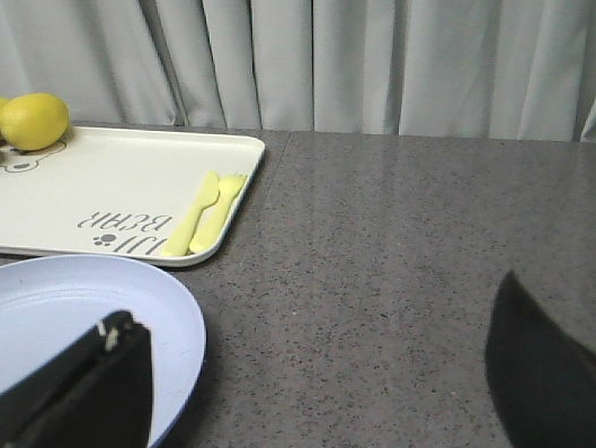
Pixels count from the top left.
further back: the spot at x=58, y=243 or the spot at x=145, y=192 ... The spot at x=145, y=192
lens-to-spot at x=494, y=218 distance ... 54.0 cm
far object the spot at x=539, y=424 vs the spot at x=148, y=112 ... The spot at x=148, y=112
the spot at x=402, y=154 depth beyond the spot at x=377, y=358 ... 28.4 cm
